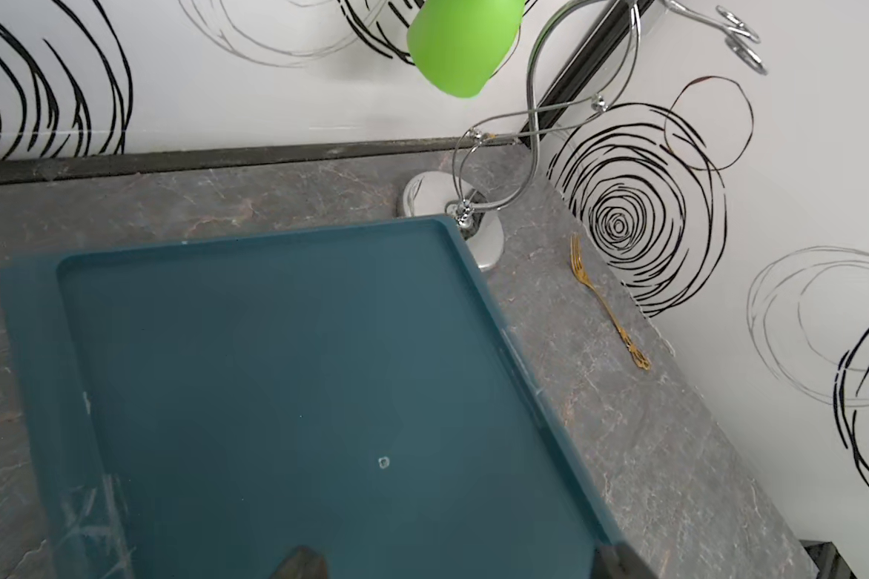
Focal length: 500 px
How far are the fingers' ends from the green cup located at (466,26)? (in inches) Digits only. 15.5
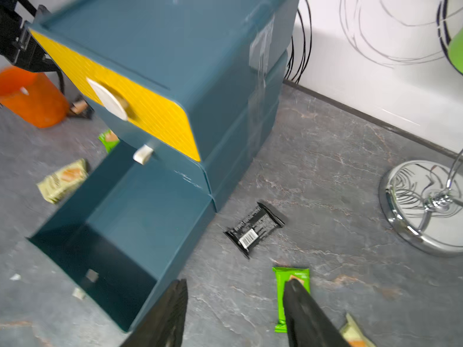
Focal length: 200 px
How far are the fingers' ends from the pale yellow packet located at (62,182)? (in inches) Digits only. 15.8
